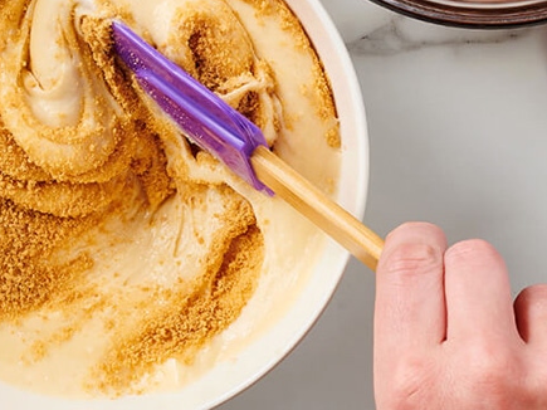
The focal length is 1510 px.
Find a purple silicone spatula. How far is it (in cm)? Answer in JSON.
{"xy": [238, 144], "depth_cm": 49.1}
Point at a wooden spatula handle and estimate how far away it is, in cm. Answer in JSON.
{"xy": [317, 208], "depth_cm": 48.5}
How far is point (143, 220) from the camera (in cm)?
55.4
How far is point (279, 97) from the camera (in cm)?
51.7
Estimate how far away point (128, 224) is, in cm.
55.3
